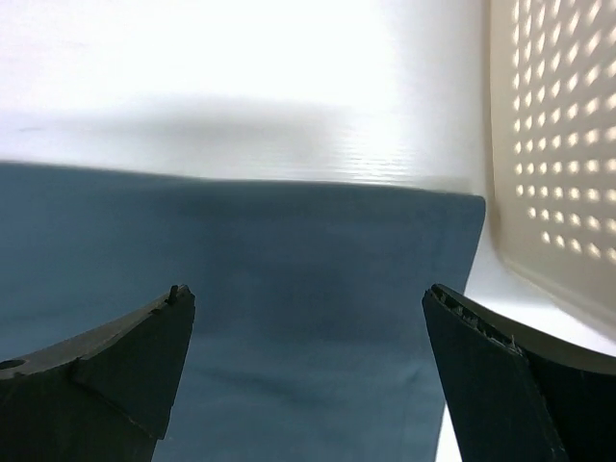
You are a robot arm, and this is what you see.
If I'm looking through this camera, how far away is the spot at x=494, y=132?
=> 0.210 m
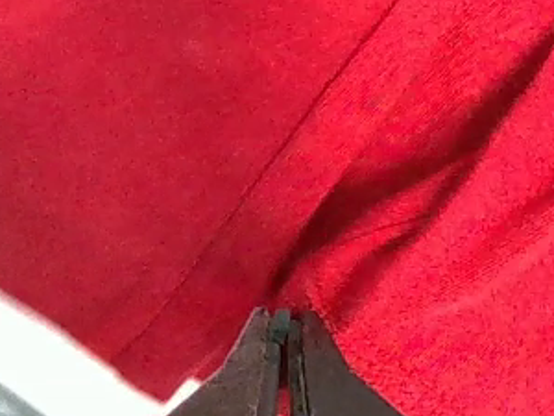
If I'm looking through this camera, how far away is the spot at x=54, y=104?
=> 0.151 m
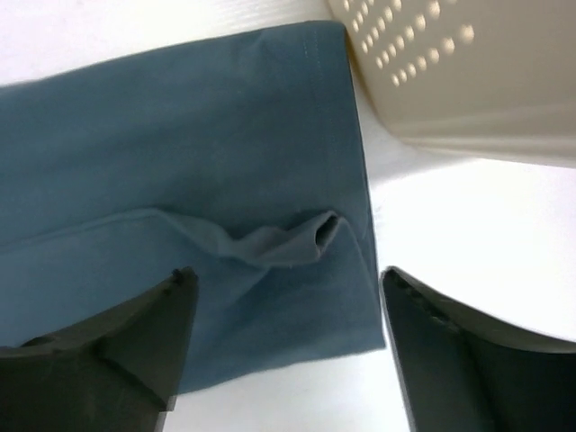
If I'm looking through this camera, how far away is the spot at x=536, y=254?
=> 0.234 m
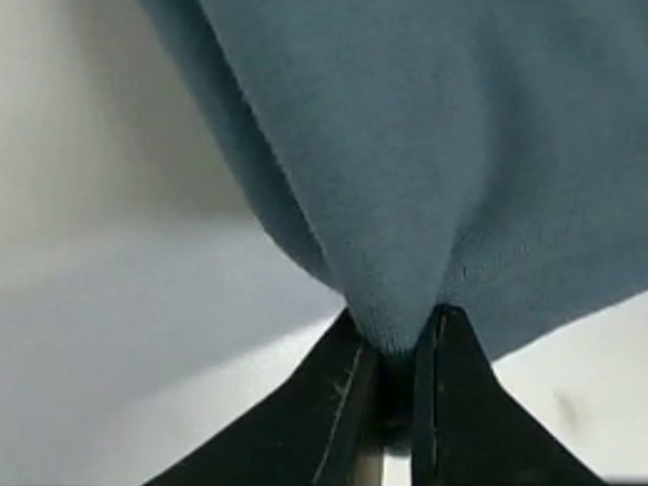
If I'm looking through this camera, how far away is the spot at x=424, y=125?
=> 0.174 m
